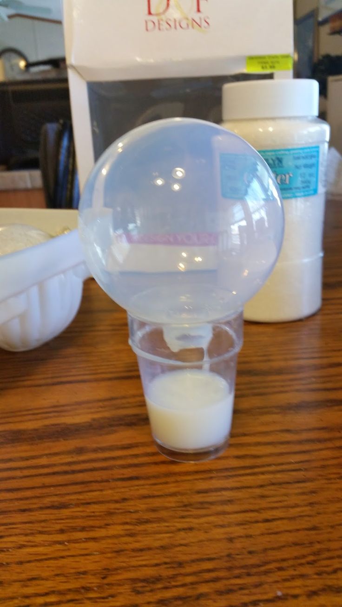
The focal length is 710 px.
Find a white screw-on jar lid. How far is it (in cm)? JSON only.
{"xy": [270, 99], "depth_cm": 39.9}
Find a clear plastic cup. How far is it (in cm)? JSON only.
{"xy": [188, 384], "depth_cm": 32.0}
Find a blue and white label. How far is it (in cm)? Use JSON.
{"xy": [294, 170], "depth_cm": 40.9}
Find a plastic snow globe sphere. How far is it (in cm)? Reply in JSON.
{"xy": [181, 222], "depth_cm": 32.1}
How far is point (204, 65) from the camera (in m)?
0.509
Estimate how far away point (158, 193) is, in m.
0.311
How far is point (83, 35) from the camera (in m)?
0.498
